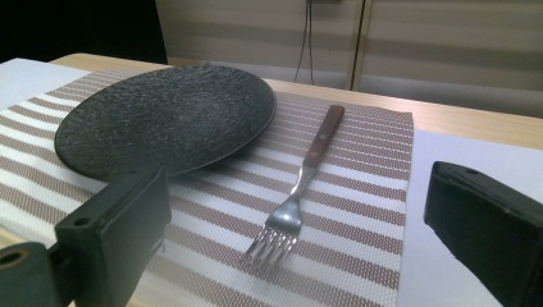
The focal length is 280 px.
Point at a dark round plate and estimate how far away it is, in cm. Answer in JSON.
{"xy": [174, 118], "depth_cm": 28.8}
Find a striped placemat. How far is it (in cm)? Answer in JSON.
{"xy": [340, 271], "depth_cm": 16.1}
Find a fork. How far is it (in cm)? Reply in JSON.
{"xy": [275, 239], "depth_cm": 18.0}
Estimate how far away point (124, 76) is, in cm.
40.4
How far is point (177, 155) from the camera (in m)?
0.23
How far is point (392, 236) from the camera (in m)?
0.18
